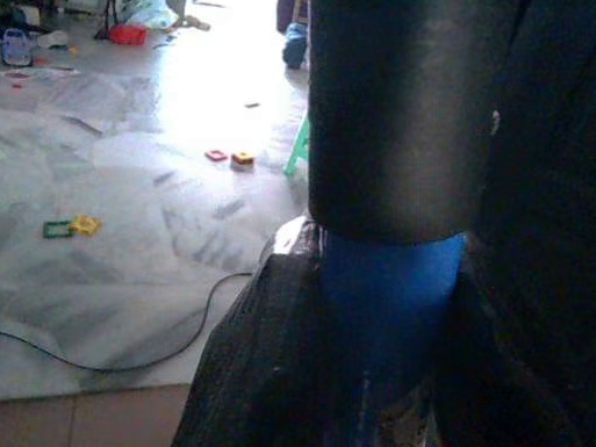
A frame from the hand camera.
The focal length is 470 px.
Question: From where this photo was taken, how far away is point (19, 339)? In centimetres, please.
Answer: Looks like 106.3 centimetres.

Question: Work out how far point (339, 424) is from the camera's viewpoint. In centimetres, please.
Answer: Approximately 8.2 centimetres.

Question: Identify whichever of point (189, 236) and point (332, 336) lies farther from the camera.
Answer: Point (189, 236) sits farther back.

